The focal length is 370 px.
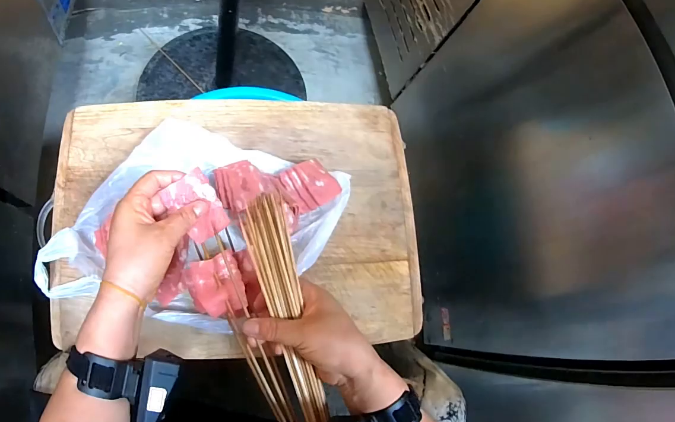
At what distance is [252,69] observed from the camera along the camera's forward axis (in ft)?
2.84

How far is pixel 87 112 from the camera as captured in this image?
402mm

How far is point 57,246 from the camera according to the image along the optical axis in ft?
1.03

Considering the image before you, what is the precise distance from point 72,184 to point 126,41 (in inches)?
25.39

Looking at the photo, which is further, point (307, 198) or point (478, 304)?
point (478, 304)

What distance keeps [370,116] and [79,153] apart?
417 mm

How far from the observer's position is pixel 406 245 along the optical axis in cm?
50.4

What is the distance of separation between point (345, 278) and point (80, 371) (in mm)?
332

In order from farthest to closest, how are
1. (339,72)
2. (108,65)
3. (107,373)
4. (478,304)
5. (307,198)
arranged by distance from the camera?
(339,72), (108,65), (478,304), (307,198), (107,373)

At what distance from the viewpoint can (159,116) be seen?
0.43 meters

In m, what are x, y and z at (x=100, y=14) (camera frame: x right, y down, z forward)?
(-0.628, -0.555, 0.747)

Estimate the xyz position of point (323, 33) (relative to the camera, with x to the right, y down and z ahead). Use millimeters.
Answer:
(-24, -532, 1011)

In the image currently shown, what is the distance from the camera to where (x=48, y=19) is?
0.49 metres

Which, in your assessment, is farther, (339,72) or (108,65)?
(339,72)

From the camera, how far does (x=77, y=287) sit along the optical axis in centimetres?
34.7

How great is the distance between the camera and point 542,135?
59.1 centimetres

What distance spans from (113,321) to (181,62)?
75.2cm

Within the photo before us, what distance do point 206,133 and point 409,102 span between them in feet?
1.62

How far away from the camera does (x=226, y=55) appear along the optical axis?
0.67 metres

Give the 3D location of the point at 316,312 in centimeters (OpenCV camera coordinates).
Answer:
(-1.6, 9.0, 31.8)

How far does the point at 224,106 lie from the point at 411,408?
425 millimetres

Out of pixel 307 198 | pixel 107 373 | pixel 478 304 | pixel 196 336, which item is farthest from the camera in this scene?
pixel 478 304
